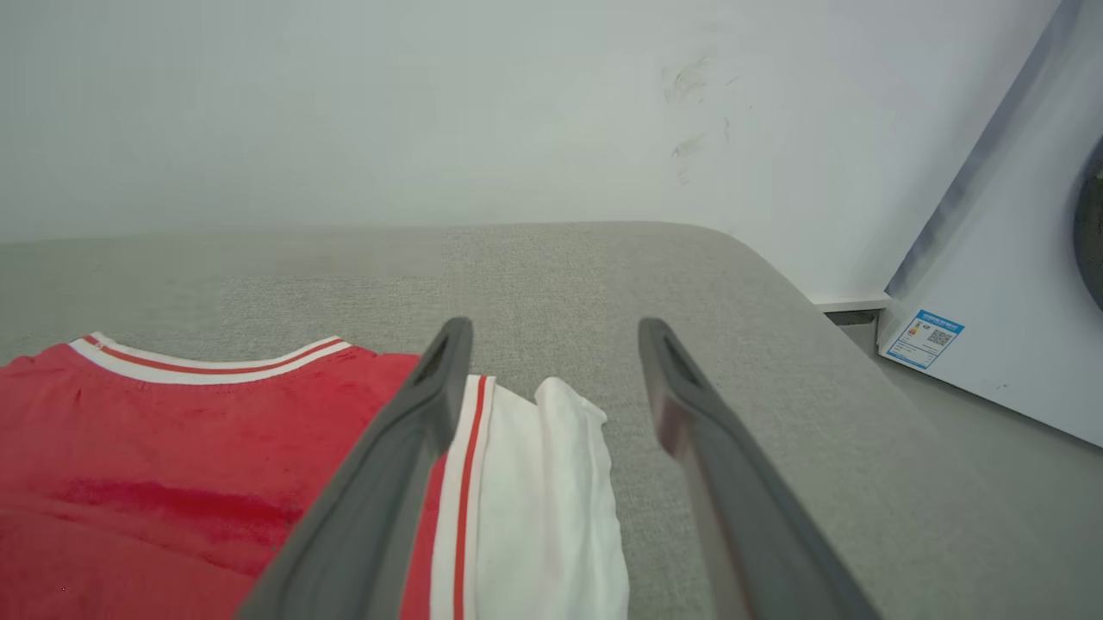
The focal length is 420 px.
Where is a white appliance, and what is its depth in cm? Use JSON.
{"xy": [1017, 285], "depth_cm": 61.5}
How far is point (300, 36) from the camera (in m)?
0.439
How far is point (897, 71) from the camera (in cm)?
56.1
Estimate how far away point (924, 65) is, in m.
0.561
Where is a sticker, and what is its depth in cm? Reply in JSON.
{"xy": [925, 338], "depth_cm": 73.2}
